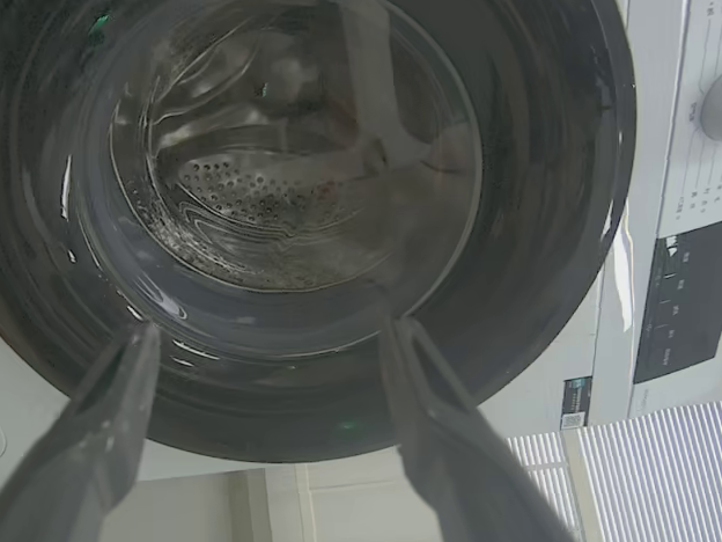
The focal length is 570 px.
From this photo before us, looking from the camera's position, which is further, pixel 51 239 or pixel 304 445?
pixel 304 445

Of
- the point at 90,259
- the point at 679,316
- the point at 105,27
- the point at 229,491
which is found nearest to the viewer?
the point at 105,27

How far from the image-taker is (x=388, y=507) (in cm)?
197.8

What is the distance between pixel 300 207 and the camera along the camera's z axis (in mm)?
498

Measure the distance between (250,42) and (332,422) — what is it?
320 millimetres

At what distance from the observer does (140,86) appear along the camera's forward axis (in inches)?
16.61

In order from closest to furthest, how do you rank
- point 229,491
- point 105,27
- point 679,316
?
point 105,27, point 679,316, point 229,491

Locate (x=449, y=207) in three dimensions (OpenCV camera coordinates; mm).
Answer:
(67, -49, 459)

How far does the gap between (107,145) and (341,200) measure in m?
0.199

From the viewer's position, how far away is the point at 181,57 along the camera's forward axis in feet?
1.370

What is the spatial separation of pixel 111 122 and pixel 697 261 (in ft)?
1.644

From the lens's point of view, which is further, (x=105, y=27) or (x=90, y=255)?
(x=90, y=255)

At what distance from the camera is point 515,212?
433 millimetres

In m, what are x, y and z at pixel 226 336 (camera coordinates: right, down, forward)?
(-0.126, 0.061, 0.518)

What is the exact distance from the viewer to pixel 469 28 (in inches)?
14.83

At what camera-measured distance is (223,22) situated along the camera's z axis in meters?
0.403

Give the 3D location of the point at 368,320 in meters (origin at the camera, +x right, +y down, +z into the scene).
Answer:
(0.005, 0.044, 0.508)

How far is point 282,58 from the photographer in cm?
42.9

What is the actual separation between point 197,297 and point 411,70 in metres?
0.270

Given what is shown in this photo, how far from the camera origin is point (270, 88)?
44.3cm

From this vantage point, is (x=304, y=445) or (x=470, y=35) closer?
(x=470, y=35)

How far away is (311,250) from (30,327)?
248mm

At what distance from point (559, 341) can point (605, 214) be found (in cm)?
14.7
